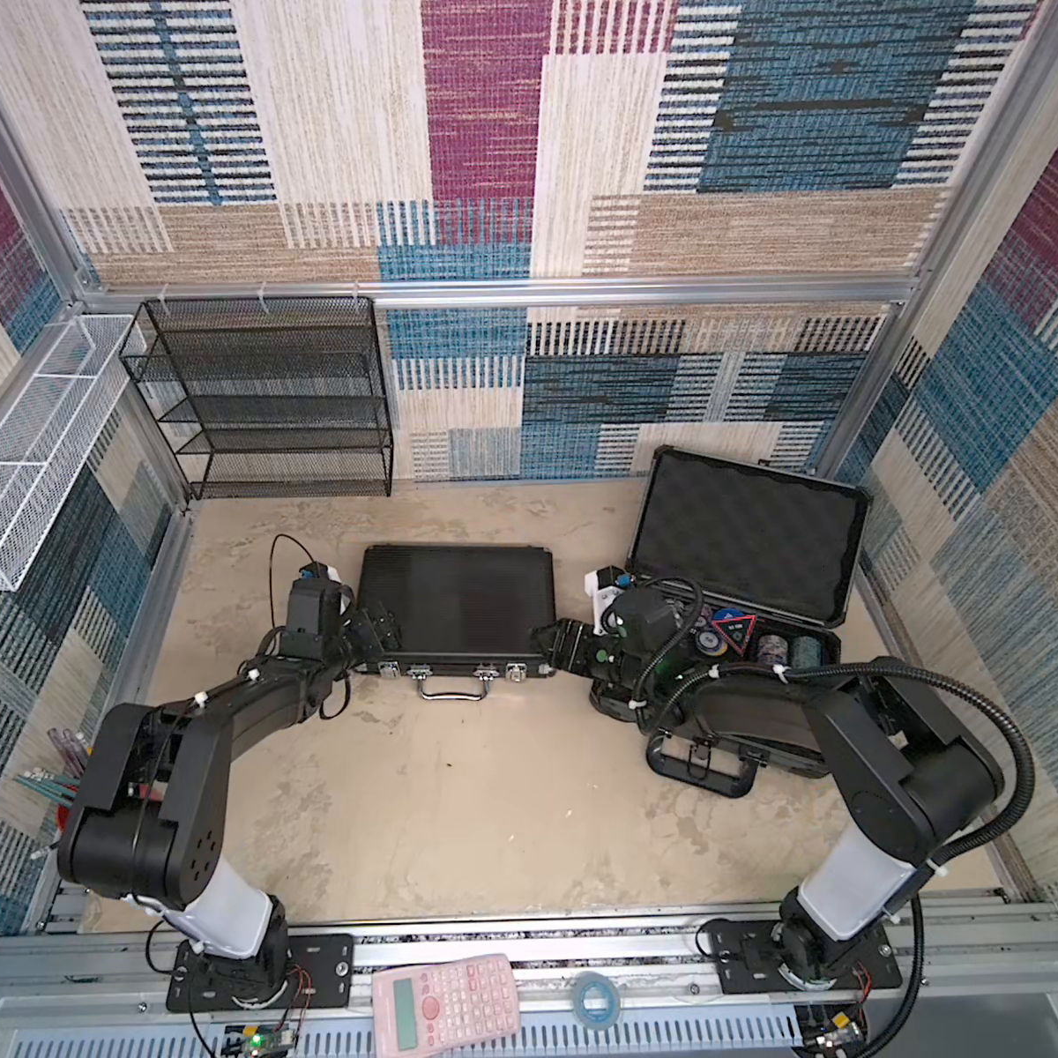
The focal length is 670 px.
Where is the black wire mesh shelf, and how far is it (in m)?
(256, 396), 1.118 m
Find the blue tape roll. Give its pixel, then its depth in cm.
(607, 984), 72.7 cm
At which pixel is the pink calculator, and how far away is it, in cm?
(434, 1010), 71.2 cm
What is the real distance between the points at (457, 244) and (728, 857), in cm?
87.3
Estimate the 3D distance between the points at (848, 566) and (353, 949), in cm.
84.2
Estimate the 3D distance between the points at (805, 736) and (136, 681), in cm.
93.0
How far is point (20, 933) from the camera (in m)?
0.826
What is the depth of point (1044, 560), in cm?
77.8
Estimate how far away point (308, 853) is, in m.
0.835
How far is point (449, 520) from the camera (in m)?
1.177
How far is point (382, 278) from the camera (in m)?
0.958
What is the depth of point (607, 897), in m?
0.801
